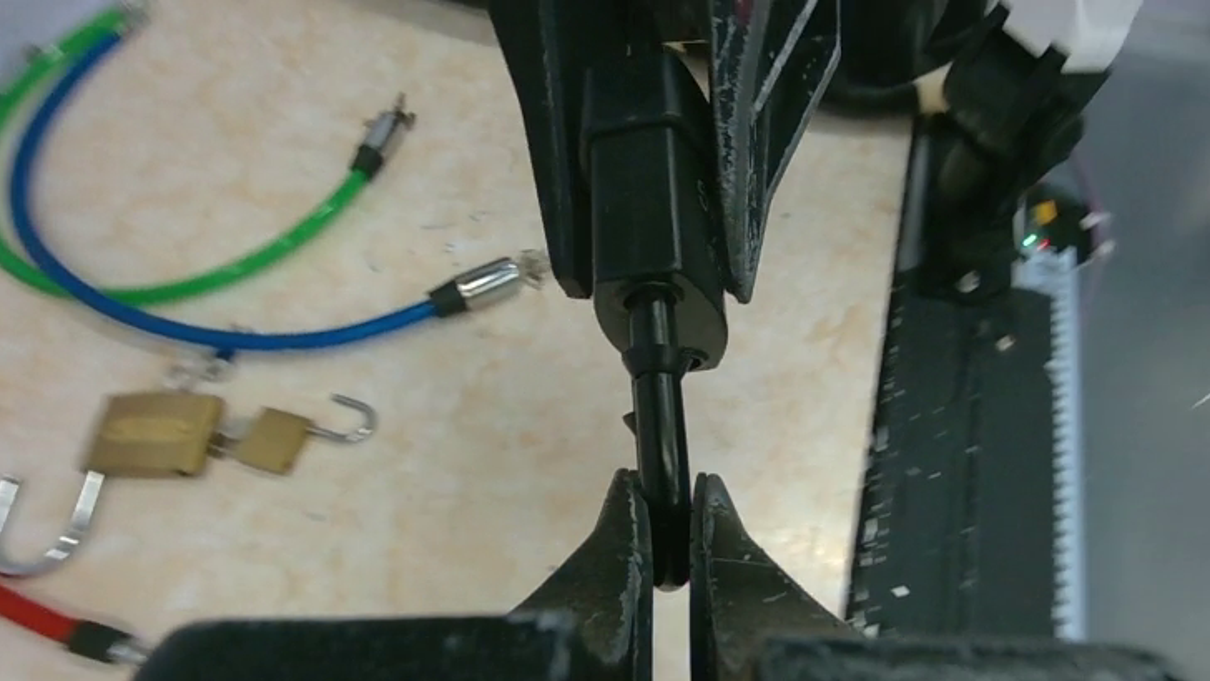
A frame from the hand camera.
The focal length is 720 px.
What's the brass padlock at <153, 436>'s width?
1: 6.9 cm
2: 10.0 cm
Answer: 1
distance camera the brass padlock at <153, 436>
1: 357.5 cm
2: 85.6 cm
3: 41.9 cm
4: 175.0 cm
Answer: 3
